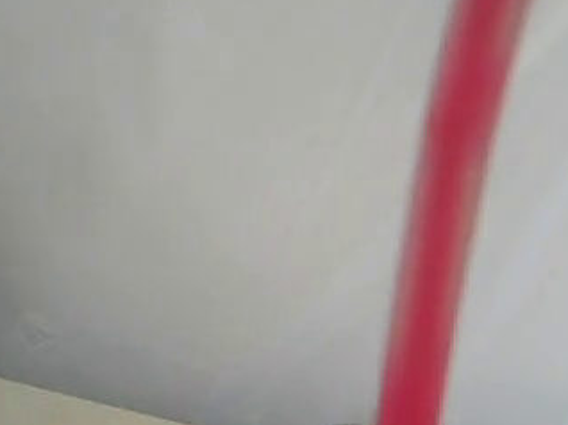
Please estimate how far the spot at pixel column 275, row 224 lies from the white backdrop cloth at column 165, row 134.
Roughly 140 mm.
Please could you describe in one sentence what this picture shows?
A blurry, slightly curved red strip runs from top to bottom on the right in front of a plain greyish-white surface, with a beige area in the bottom left corner.
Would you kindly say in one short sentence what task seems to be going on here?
No clear task can be made out from this view.
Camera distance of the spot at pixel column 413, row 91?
Roughly 856 mm.
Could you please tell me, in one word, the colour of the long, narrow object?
Red
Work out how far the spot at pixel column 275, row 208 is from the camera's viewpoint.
Roughly 852 mm.
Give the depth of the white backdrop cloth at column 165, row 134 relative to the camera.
Roughly 793 mm.
